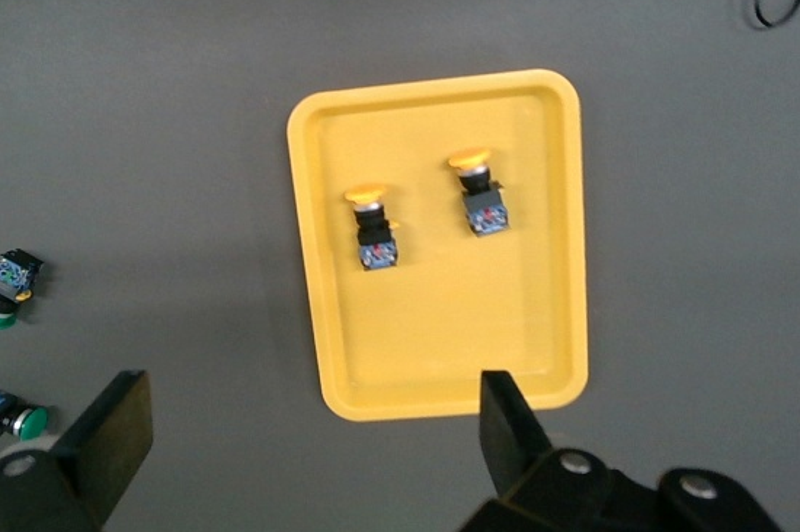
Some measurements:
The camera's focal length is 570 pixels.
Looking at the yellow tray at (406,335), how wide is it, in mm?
264 mm
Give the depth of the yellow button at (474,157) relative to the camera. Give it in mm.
512 mm
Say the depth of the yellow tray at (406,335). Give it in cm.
58.6 cm
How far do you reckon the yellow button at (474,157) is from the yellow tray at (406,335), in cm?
20.2 cm
